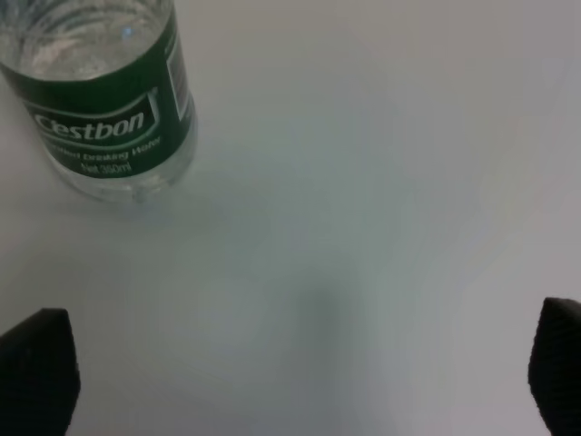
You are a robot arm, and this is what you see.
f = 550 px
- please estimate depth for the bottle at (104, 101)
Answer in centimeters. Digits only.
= 15.6
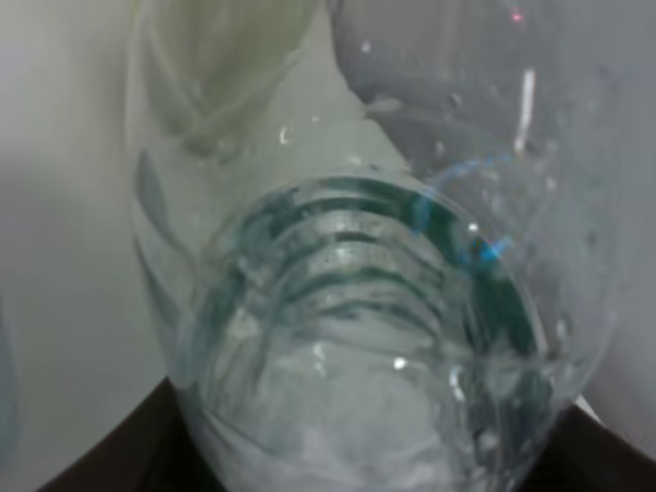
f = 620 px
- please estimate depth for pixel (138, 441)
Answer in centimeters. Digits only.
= 10.0
